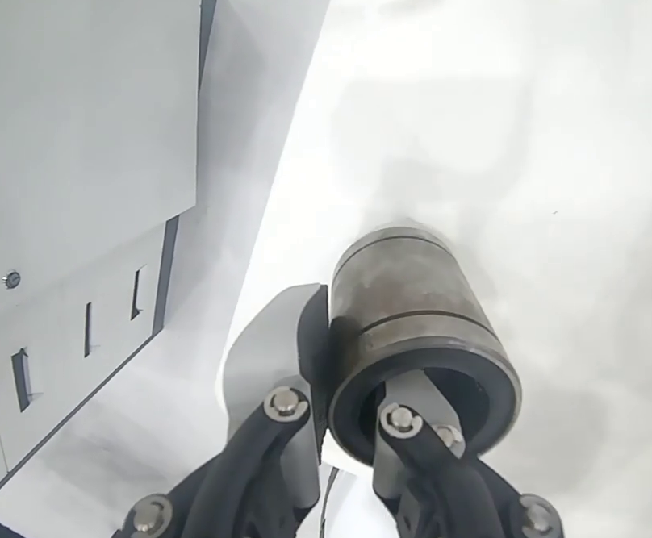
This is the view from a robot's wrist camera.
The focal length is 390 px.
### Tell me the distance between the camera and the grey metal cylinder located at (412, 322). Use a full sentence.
The grey metal cylinder located at (412, 322) appears at a camera distance of 101 millimetres.

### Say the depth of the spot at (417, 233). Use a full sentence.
The spot at (417, 233) sits 152 millimetres from the camera.

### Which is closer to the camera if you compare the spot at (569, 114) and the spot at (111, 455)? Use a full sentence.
The nearer to the camera, of the spot at (569, 114) and the spot at (111, 455), is the spot at (569, 114).

